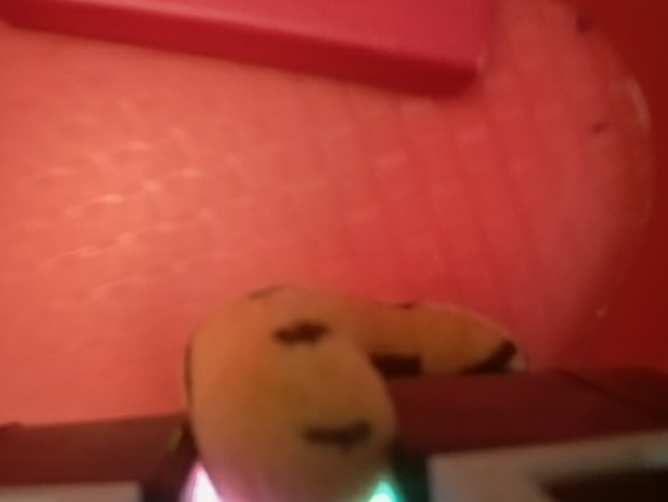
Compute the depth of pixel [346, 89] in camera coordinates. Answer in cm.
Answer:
10.3
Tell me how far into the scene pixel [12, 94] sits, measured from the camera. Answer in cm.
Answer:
10.0
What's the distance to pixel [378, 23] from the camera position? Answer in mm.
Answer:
89
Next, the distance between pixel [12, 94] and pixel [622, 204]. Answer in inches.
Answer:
4.8
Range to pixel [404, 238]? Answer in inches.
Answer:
4.1
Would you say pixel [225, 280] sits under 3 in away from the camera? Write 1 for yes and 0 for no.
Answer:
0
